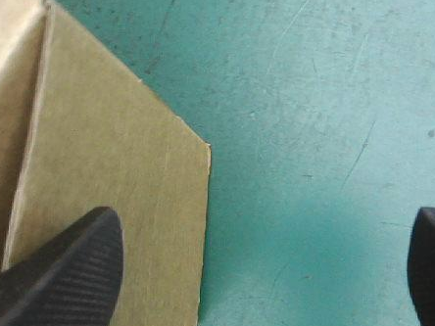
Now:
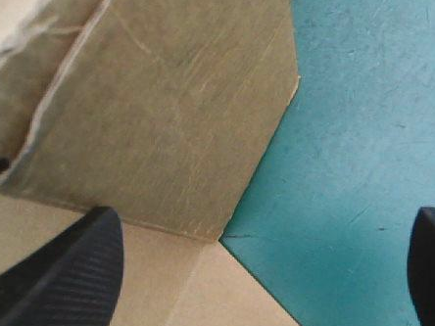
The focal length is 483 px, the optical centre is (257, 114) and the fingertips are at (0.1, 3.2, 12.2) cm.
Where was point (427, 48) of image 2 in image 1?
[319, 97]
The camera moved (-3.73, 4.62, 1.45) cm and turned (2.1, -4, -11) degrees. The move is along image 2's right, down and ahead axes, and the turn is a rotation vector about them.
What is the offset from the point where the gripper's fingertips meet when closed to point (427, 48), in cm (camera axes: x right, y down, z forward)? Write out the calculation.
Match in image 1: (319, 97)
Lens distortion: small
With the camera's turn undone = (319, 97) rotated by (-2.1, 4, 11) degrees = (354, 130)
Shift in y = 130 - 48 = 82 px
Pixels from centre = 130 - 114 = 16 px
Depth = (focal length * move down - pixels from centre * move ahead) / shift = (483 * 4.62 - 16 * 1.45) / 82 = (2231.46 - 23.2) / 82 = 2208.26 / 82 = 26.9 cm
Right of the camera = (x - centre x) * depth / focal length = (427 - 257) * 26.9 / 483 = 9.5 cm
Down from the camera = (y - centre y) * depth / focal length = (48 - 114) * 26.9 / 483 = -3.7 cm
From the fingertips = (right, down, depth) - fingertips = (9.5, -3.7, 26.9) - (0.1, 3.2, 12.2) = (9.4, -6.9, 14.7) cm
Between the fingers? no
